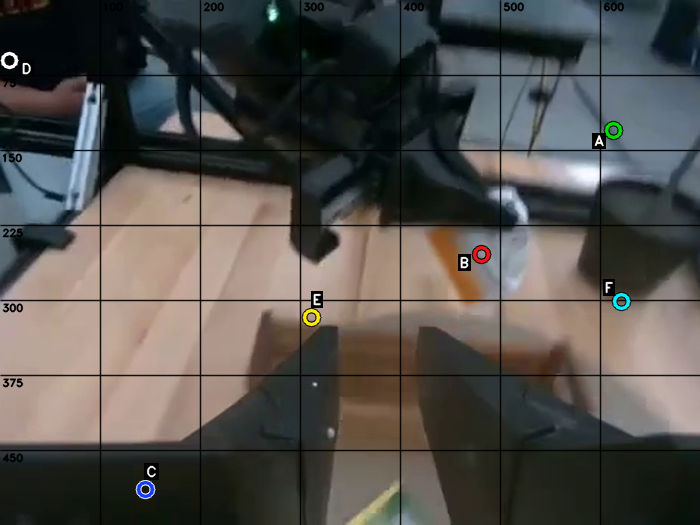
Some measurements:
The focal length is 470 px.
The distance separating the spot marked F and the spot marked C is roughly 573 mm.
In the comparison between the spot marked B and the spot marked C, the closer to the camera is the spot marked C.
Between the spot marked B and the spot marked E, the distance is 206 mm.
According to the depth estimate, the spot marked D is 632 mm from the camera.
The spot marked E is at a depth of 455 mm.
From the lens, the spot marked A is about 3011 mm away.
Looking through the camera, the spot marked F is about 516 mm away.
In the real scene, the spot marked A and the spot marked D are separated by 3239 mm, point to point.
